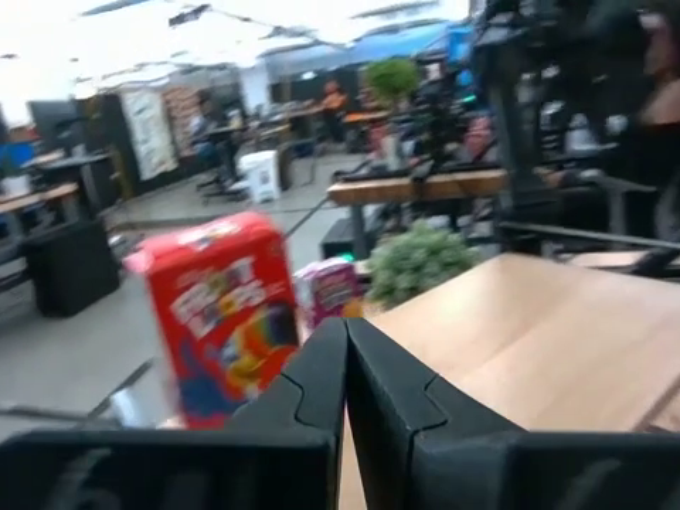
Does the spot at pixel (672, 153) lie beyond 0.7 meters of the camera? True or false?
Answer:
true
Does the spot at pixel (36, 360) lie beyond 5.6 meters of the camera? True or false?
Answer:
false
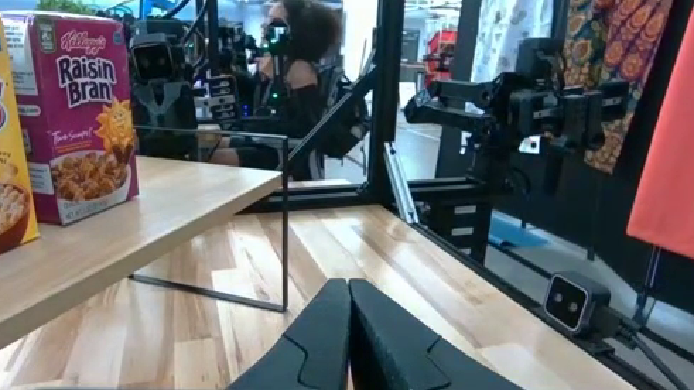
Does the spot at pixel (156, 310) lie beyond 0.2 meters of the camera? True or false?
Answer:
true
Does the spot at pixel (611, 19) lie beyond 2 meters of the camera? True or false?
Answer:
true
